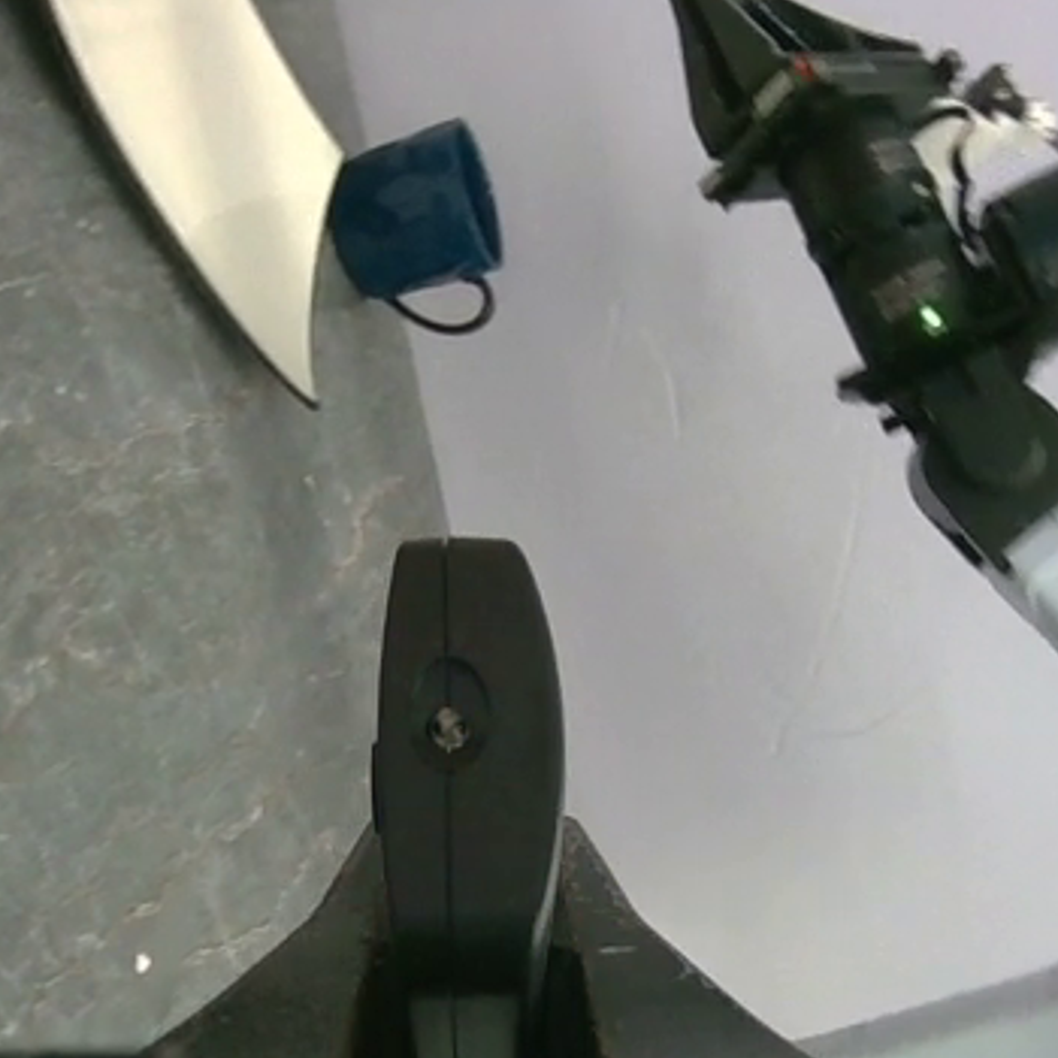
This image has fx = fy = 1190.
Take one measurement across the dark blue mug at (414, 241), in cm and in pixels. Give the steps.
Physical size ≈ 10.2 cm
Opposite edges: (344, 265), (496, 214)
Size in the image = √((496 - 344)² + (265 - 214)²) = 160 px
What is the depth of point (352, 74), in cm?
83.8
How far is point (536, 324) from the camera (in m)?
0.83
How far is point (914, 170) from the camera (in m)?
0.49
